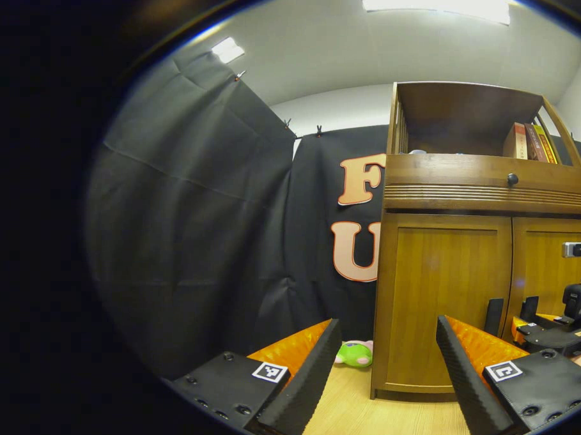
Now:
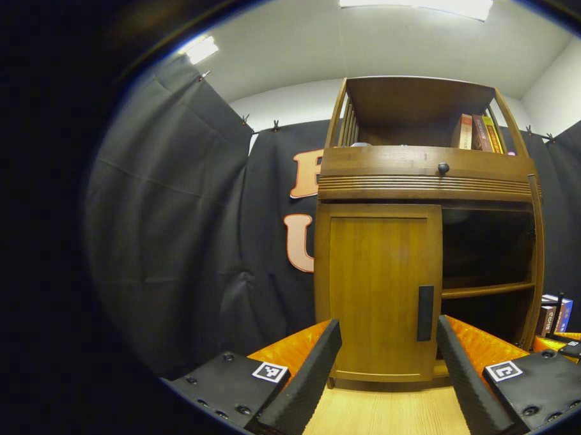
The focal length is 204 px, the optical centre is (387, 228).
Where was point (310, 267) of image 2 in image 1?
[359, 276]
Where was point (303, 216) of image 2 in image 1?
[352, 224]
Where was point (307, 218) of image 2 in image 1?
[357, 226]
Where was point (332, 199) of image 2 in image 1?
[398, 208]
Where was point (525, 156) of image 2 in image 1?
[580, 166]
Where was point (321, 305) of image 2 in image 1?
[383, 316]
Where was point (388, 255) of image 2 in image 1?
[457, 268]
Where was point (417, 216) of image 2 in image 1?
[487, 228]
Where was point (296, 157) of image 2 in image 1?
[343, 163]
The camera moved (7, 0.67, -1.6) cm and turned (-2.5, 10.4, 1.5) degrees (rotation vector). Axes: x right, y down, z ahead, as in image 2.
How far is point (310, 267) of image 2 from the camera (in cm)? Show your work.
In image 1: (359, 276)
Lens distortion: too large to triangulate
Estimated depth ~ 93.4 cm
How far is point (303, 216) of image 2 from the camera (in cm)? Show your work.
In image 1: (352, 224)
Lens distortion: small
With the camera's turn undone = (352, 224) rotated by (2.5, -10.4, -1.5) degrees = (312, 216)
Disparity in x = 312 - 303 = 9 px, too small to triangulate
Estimated depth ~ 96.3 cm
